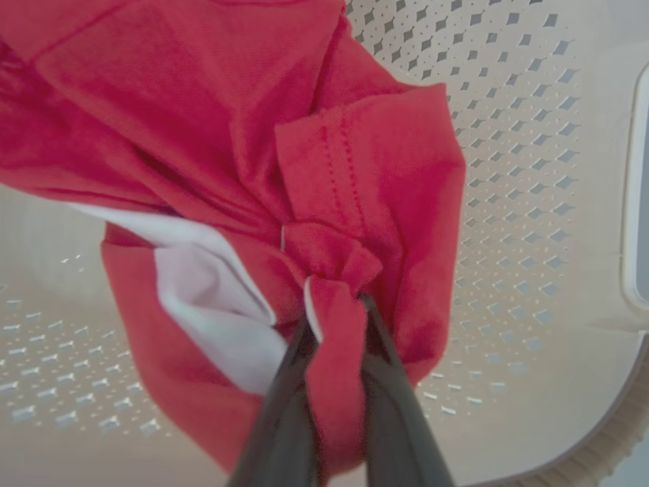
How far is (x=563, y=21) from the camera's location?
0.138m

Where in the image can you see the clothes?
(242,121)

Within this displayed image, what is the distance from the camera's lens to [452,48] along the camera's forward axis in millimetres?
180

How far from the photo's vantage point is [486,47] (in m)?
0.165

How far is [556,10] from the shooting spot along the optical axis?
0.139 meters

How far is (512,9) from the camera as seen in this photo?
15.3 centimetres

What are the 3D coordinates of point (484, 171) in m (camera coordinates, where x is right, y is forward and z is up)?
(0.069, 0.164, 0.031)

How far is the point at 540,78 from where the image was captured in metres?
0.148

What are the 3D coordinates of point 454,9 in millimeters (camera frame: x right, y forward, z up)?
(58, 174, 106)

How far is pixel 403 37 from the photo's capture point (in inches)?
8.00

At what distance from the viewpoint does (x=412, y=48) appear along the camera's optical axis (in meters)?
0.200
